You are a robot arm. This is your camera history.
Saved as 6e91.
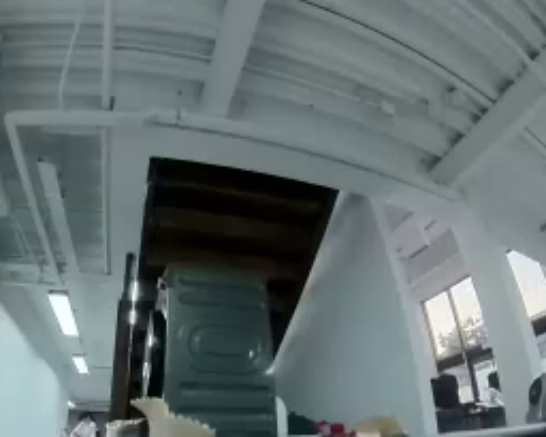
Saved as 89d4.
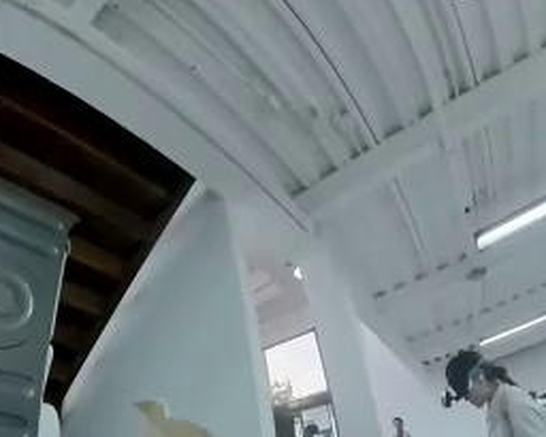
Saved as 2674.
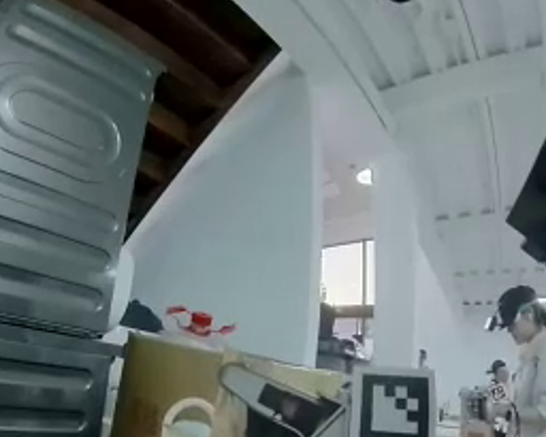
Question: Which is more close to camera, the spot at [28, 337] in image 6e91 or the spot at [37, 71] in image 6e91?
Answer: The spot at [37, 71] in image 6e91.

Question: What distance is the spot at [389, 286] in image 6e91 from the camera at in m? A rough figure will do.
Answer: Roughly 1.9 m.

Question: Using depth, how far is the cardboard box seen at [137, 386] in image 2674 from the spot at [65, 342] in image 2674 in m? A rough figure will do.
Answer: Roughly 0.4 m.

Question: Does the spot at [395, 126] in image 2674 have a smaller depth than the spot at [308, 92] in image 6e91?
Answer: No.

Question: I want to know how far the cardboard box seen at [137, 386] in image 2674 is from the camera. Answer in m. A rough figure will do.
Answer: Roughly 0.8 m.

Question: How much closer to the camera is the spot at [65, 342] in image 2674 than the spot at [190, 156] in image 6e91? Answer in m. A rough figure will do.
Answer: 1.3 m.

